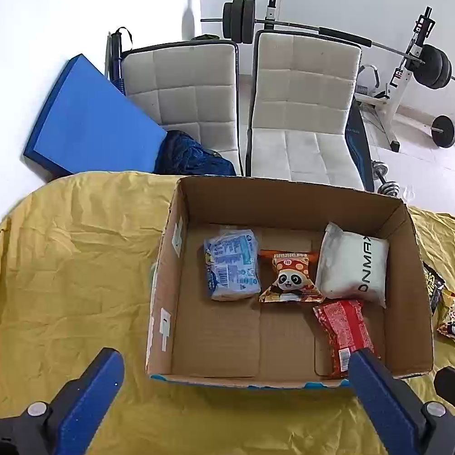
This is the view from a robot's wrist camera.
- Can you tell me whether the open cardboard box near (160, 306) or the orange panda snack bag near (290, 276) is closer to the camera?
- The open cardboard box is nearer.
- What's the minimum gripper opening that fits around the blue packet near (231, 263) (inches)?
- Probably around 3 inches.
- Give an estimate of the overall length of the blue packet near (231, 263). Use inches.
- Roughly 4 inches.
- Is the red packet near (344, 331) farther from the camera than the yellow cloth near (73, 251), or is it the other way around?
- The yellow cloth is the more distant one.
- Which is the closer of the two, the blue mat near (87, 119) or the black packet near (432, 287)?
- The closer one is the black packet.
